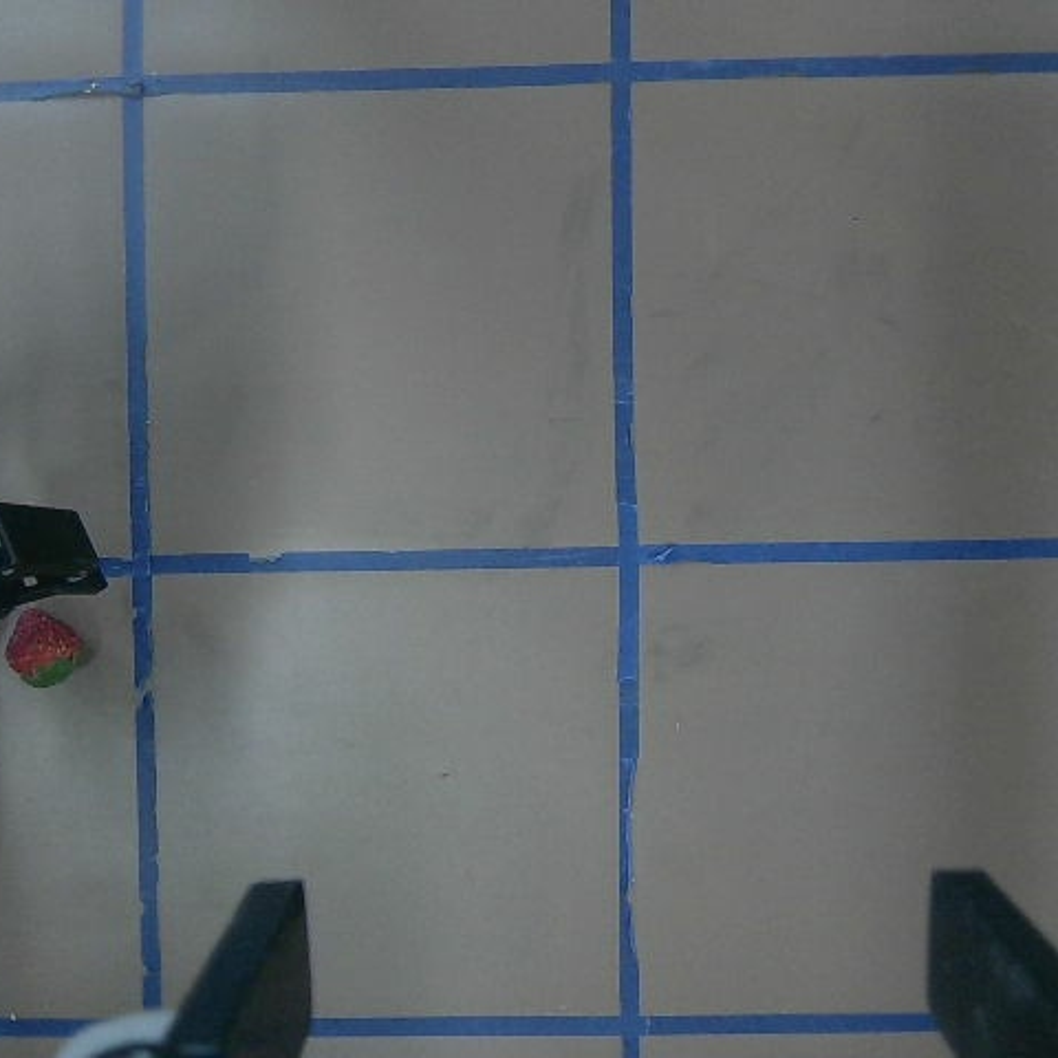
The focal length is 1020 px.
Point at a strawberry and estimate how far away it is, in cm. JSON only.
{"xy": [42, 649], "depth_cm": 48.6}
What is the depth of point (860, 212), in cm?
50.0
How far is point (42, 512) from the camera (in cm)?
42.2
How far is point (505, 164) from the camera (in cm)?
50.2
